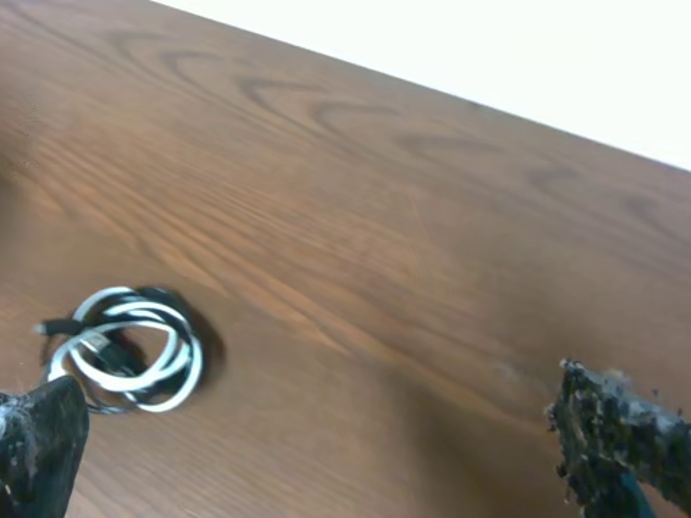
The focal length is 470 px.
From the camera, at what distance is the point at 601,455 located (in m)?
0.084

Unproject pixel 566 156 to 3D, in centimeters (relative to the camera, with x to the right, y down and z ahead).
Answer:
(22.7, -10.6, 49.8)

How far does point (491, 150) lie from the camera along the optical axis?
0.495 m

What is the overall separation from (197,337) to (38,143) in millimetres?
285

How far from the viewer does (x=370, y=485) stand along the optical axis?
0.984 feet

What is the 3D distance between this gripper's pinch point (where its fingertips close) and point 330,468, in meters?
0.232

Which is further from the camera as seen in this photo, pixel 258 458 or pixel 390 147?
pixel 390 147

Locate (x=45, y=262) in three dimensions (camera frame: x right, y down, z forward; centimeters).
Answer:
(-25.0, 0.3, 36.9)

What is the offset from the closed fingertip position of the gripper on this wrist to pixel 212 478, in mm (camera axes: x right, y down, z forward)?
(-78, 106, 197)

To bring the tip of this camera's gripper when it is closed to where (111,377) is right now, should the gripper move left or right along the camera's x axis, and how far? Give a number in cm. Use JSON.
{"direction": "left", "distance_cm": 14.3}

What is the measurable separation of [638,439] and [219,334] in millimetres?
308

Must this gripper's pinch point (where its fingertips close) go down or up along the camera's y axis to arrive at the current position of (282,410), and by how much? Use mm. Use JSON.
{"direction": "down", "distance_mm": 71}

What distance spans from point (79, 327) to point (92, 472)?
0.097 meters

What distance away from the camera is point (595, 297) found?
0.400 meters

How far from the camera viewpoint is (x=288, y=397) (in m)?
0.327

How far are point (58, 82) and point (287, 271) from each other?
367 millimetres

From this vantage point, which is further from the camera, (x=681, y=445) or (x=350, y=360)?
(x=350, y=360)

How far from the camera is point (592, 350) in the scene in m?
0.371

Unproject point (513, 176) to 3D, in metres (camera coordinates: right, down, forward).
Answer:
(0.165, -0.082, 0.475)

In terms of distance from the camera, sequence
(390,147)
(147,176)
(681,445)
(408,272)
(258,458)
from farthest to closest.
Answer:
(390,147) → (147,176) → (408,272) → (258,458) → (681,445)

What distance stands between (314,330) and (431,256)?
12.3 centimetres

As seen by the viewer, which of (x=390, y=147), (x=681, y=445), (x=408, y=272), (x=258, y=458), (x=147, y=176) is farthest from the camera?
(x=390, y=147)

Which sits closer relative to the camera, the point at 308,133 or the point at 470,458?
the point at 470,458

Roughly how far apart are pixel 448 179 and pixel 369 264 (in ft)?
0.435

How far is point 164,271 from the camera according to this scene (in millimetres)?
376

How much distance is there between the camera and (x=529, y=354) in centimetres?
36.4

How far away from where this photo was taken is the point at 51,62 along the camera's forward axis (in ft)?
1.717
